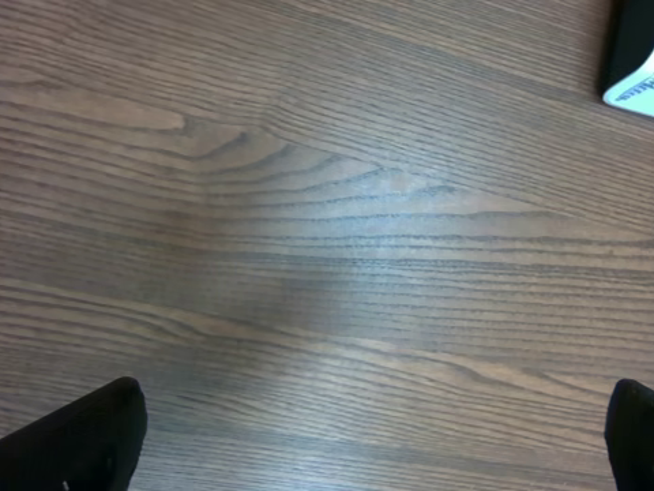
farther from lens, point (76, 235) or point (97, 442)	Point (76, 235).
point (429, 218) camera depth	31.0 cm.
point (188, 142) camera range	29.4 cm.
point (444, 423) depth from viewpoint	31.5 cm.
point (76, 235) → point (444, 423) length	27.8 cm.
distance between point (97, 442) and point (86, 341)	23.7 cm.
